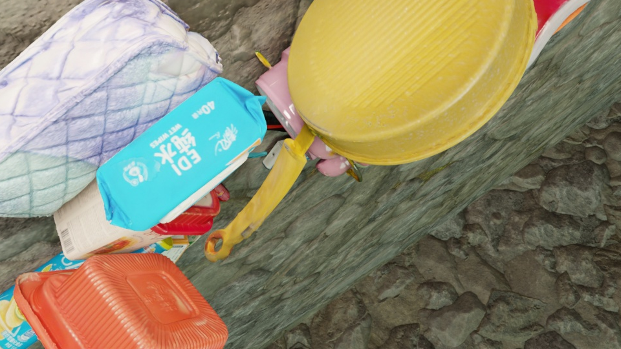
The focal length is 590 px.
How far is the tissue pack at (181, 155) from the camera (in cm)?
45.5
